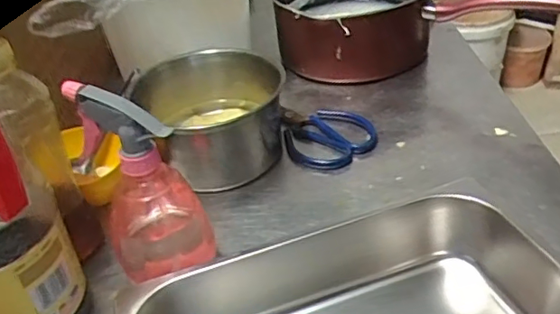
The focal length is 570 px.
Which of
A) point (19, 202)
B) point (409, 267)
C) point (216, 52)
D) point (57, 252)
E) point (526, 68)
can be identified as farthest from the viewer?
point (526, 68)

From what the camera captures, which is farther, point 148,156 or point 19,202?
point 148,156

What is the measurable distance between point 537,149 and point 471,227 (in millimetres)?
195

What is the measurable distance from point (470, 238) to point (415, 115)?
0.791ft

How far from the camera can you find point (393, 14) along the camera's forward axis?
71.9 cm

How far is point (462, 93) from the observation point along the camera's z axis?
0.716 metres

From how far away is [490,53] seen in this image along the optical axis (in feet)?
6.292

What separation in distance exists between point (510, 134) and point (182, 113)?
1.306 ft

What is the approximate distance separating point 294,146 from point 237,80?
117 mm

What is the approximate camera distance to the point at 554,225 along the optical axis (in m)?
0.522

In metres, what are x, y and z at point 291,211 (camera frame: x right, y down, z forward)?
(0.012, 0.057, 0.585)

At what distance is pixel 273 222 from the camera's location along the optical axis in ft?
1.872

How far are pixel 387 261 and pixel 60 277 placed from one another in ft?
0.897

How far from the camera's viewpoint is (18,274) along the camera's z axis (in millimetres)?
415

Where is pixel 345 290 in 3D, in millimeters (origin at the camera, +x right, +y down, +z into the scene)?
(56, 114, 481)

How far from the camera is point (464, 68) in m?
0.756

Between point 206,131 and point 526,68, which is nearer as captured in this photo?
point 206,131

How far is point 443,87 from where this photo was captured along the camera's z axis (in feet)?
2.384

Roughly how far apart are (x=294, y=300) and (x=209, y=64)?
0.343 m

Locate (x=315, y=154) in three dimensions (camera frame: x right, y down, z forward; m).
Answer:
(0.041, -0.003, 0.653)

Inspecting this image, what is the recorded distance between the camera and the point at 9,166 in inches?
15.02

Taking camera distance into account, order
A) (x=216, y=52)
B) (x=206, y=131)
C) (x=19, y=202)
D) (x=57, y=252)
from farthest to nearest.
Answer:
(x=216, y=52)
(x=206, y=131)
(x=57, y=252)
(x=19, y=202)

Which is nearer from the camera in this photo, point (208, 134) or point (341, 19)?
point (208, 134)
